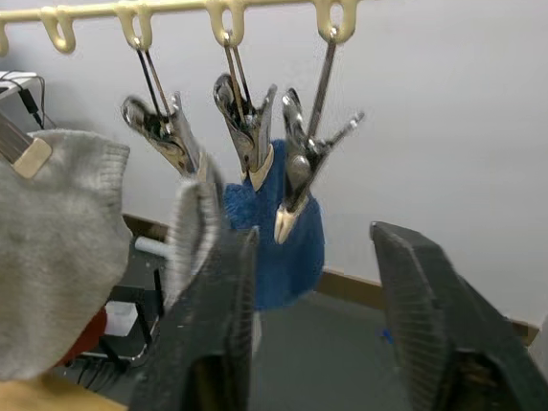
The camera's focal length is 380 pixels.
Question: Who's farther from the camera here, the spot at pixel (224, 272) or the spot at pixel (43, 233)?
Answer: The spot at pixel (43, 233) is more distant.

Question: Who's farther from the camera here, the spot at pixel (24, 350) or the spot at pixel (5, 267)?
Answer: The spot at pixel (24, 350) is more distant.

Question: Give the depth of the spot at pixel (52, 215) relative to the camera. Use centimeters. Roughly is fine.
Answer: That's 26 centimeters.

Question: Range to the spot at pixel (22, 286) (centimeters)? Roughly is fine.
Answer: Somewhere near 27 centimeters.

